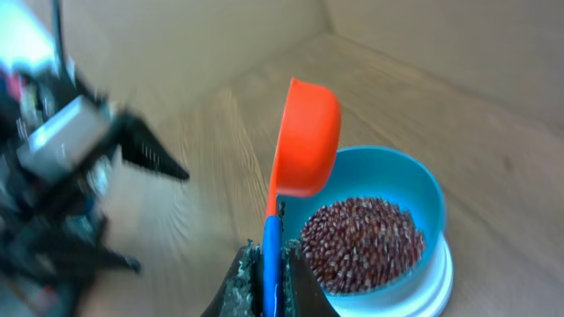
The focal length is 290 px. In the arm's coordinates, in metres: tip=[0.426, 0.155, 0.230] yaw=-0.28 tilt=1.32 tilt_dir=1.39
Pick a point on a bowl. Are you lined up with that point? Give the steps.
Bowl: pixel (376, 172)
Where the gripper would land, going straight down: (278, 262)
Error right in the picture ≈ 0.053 m
Error up in the picture ≈ 0.185 m
Picture right, in the arm's axes = (cos(yaw), sin(yaw)) = (cos(-0.28), sin(-0.28)) = (0.961, -0.276)
Picture up, in the arm's axes = (-sin(yaw), cos(yaw)) = (0.276, 0.961)
Move = error right × picture right + error up × picture up = 0.053 × (0.961, -0.276) + 0.185 × (0.276, 0.961) = (0.102, 0.163) m
New position = tip + move = (0.426, 0.155) + (0.102, 0.163) = (0.528, 0.318) m
Length of the move = √(0.102² + 0.163²) = 0.192 m
Lined up (within 0.02 m)? 0.192 ≥ 0.02, so no
